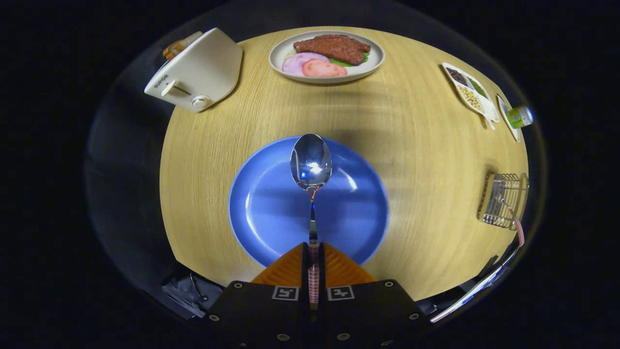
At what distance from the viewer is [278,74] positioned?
8.43 inches

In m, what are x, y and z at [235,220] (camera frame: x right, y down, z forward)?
(-0.109, 0.063, 0.194)

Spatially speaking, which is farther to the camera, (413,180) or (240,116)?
(240,116)

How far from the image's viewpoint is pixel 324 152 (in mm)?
136

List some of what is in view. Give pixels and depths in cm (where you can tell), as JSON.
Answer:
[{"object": "white toaster", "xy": [198, 72]}, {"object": "blue plate", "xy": [261, 214], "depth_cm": 20.8}, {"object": "metal spoon", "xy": [310, 165], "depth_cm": 13.5}, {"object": "wire cutlery holder", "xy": [503, 200]}, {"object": "small green-labelled bottle", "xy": [519, 116]}]

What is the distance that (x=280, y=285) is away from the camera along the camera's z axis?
0.070m

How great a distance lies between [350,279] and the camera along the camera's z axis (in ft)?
0.243

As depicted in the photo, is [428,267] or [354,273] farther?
[428,267]

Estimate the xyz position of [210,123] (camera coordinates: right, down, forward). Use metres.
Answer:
(-0.195, -0.125, 0.236)

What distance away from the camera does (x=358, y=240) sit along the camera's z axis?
0.185m

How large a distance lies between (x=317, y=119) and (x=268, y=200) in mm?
143

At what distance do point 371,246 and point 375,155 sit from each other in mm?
131

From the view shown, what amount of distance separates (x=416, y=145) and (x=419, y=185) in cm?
6.4

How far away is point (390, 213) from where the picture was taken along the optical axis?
18.6 centimetres

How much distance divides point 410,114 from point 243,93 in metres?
0.280

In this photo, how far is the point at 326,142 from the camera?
0.569 ft

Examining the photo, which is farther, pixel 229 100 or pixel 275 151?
pixel 229 100

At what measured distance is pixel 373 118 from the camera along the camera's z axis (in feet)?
0.624
